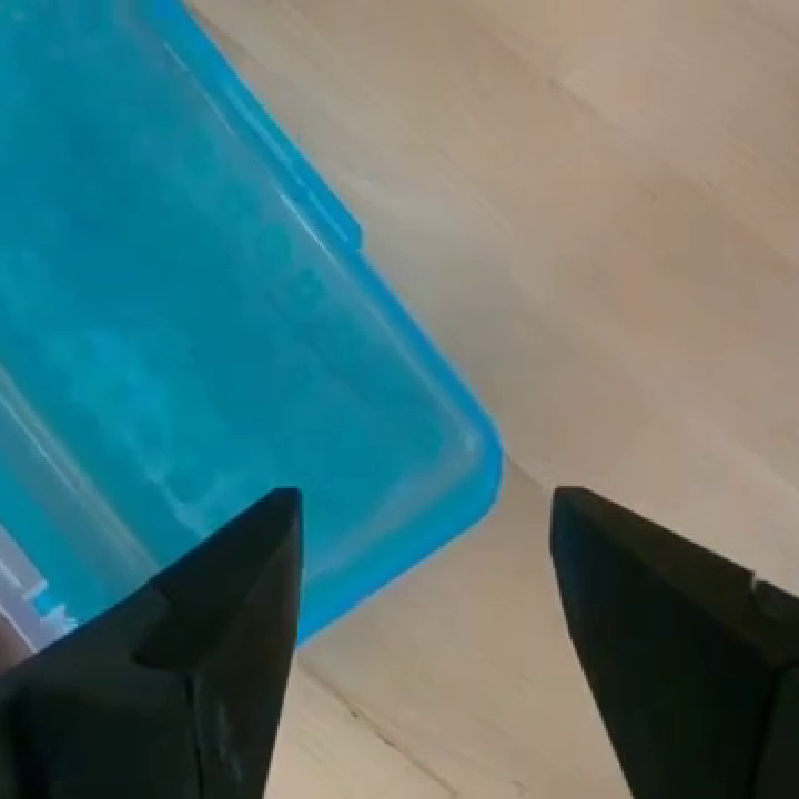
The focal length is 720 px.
Question: Laying a cloth over one half of the frame, right or left, which half leaves the blue lid covered?
Answer: Left

Question: If I draw an arrow from the gripper to the blue lid, does it point right or left?
Answer: Left

